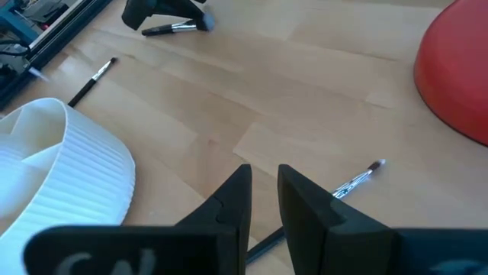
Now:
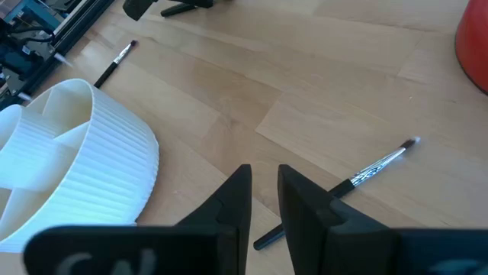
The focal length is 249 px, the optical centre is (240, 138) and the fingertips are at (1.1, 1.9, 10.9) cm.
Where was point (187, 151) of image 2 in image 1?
[165, 172]
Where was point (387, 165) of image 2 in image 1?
[356, 186]
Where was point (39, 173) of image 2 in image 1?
[4, 195]
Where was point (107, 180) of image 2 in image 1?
[83, 196]
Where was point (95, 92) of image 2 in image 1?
[69, 111]
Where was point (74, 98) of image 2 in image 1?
[46, 117]
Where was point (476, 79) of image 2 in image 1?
[432, 106]
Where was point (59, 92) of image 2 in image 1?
[30, 110]
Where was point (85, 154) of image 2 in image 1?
[59, 169]
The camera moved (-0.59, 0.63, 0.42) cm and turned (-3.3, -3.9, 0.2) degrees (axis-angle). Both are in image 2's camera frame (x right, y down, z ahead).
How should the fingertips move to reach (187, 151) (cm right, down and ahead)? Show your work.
Same point in image 1: (165, 172)
Lens distortion: small
Without the rotation = (165, 172) rotated by (3.3, 3.9, -0.2) degrees = (184, 157)
Parallax in y = 157 - 151 = 6 px, too small to triangulate
Depth by eye ≈ 26.0 cm
Right of the camera = (x - centre x) * depth / focal length = (187 - 240) * 26.0 / 249 = -5.5 cm
Down from the camera = (y - centre y) * depth / focal length = (151 - 138) * 26.0 / 249 = 1.4 cm
Offset = (right, down, depth) - fingertips = (-5.5, 1.4, 26.0) - (1.1, 1.9, 10.9) = (-6.6, -0.5, 15.1) cm
Would closing now pinch that exact spot? no
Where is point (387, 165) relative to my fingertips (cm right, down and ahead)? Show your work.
Same point in image 1: (356, 186)
Lens distortion: small
Without the rotation = (356, 186) rotated by (3.3, 3.9, -0.2) degrees = (376, 172)
Parallax in x = 376 - 387 = -11 px
Pixels from centre = 376 - 240 = 136 px
Depth = (focal length * move right - pixels from centre * move ahead) / parallax = (249 * (-0.59) - 136 * 0.42) / (-11) = (-146.91 - 57.12) / (-11) = -204.03 / (-11) = 18.5 cm
Right of the camera ≈ 11.1 cm
Down from the camera ≈ 2.1 cm
Offset = (right, down, depth) - fingertips = (11.1, 2.1, 18.5) - (1.1, 1.9, 10.9) = (10.0, 0.2, 7.6) cm
Would closing now pinch that exact spot? no
